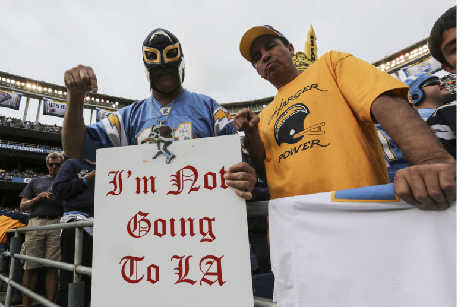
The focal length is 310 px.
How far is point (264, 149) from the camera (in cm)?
121.5
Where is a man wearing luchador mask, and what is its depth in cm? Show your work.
Position in the image: (150, 111)
Opposite edges: (68, 95), (231, 126)
Apparent size = √((231 - 68)² + (126 - 95)²) = 166 px
Real size ≈ 64.7 cm
Depth = focal length · real size / apparent size = 310 · 64.7 / 166 = 120.8 cm
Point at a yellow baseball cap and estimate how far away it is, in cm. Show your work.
Position in the image: (255, 35)
Opposite edges: (240, 48), (274, 28)
Apparent size = √((274 - 240)² + (48 - 28)²) = 39 px
Real size ≈ 17.1 cm
Depth = focal length · real size / apparent size = 310 · 17.1 / 39 = 135.9 cm
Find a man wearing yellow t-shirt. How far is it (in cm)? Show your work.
Position in the image: (337, 127)
Opposite edges: (241, 52), (455, 187)
Apparent size = √((455 - 241)² + (187 - 52)²) = 253 px
Real size ≈ 84.0 cm
Depth = focal length · real size / apparent size = 310 · 84.0 / 253 = 102.9 cm
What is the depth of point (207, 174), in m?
0.926
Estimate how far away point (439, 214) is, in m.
0.652
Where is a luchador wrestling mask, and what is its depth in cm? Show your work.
Position in the image: (162, 53)
Opposite edges: (154, 29), (181, 88)
Apparent size = √((181 - 154)² + (88 - 29)²) = 65 px
Real size ≈ 26.0 cm
Depth = focal length · real size / apparent size = 310 · 26.0 / 65 = 124.0 cm
